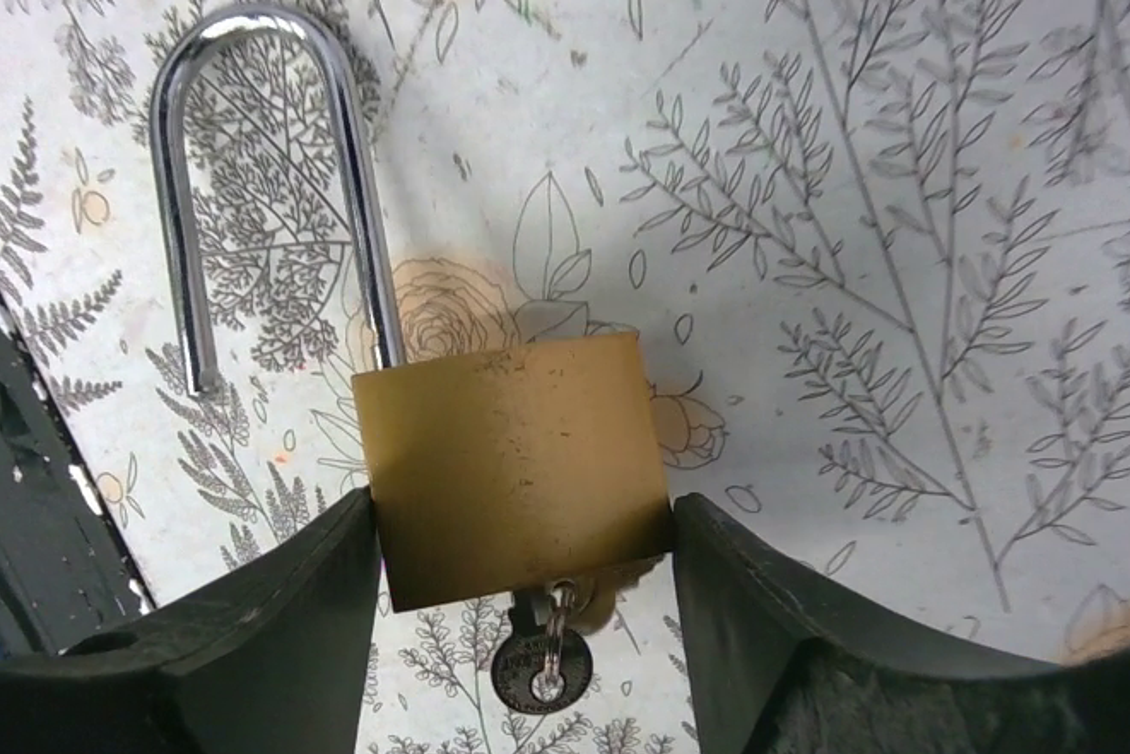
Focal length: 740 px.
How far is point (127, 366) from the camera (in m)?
0.186
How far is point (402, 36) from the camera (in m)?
0.150
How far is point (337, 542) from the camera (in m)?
0.115
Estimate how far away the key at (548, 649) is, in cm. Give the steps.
Real span ≈ 1.9 cm
Opposite edges: (492, 664), (585, 641)
Span in the image = √((585 − 492)² + (664 − 641)²) = 96 px
Depth = focal length × real span ÷ span in the image = 740 × 1.9 ÷ 96 = 14.6 cm
